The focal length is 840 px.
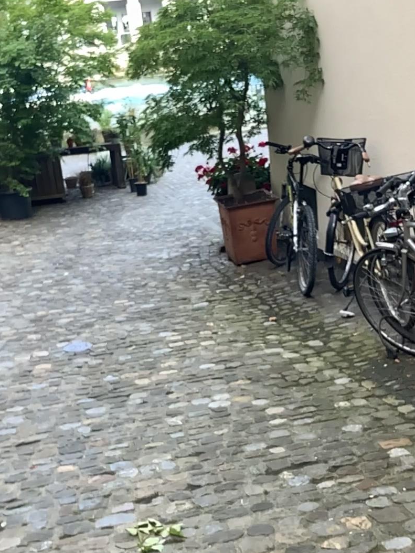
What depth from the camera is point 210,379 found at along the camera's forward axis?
4618 millimetres

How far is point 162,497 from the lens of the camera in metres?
3.28

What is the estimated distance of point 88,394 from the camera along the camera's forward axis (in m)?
4.55

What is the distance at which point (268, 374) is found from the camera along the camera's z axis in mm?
4581

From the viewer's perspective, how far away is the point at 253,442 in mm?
3738

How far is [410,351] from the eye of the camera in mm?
4566
